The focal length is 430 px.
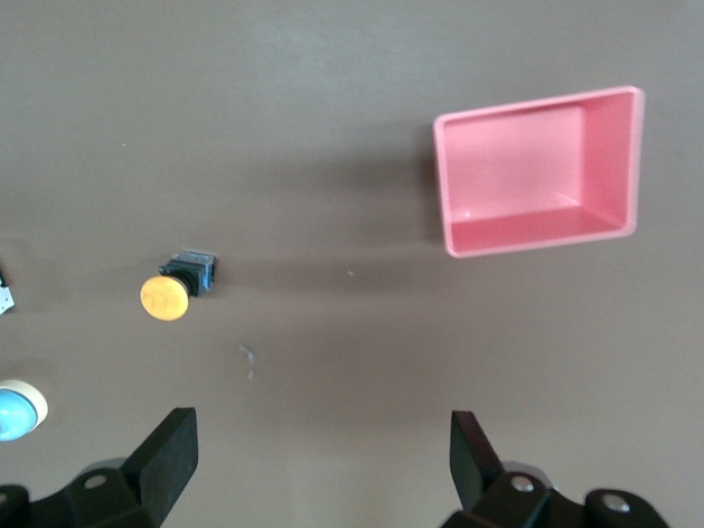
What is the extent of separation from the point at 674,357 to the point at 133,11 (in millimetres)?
609

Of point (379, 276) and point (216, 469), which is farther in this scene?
point (216, 469)

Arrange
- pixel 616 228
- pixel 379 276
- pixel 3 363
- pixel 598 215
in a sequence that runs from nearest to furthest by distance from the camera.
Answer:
pixel 616 228
pixel 598 215
pixel 379 276
pixel 3 363

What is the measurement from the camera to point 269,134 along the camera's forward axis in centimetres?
38.6

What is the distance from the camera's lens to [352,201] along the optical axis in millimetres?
403

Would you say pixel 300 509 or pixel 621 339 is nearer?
pixel 621 339

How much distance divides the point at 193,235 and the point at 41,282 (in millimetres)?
169

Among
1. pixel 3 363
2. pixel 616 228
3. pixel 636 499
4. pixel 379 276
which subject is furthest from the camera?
pixel 3 363

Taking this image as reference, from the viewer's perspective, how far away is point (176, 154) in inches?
15.51

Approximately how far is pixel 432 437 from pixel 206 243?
32.4cm

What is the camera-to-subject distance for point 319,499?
1.713 ft

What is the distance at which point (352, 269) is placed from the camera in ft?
1.39

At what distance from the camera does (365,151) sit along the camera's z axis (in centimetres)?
38.8

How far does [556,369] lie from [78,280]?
50.3 cm

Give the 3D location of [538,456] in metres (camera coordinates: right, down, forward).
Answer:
(0.215, 0.222, 0.492)

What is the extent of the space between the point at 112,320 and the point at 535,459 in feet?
1.61

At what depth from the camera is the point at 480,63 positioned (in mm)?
362

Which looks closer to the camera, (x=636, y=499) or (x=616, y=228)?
(x=636, y=499)

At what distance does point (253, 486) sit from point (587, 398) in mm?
397

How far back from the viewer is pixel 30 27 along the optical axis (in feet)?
1.19

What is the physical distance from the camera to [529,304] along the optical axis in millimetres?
432

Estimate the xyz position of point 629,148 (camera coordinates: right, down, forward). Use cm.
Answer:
(20.6, -8.6, 31.6)

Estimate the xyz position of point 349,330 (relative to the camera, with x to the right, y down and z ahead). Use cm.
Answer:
(-0.2, 6.9, 44.6)
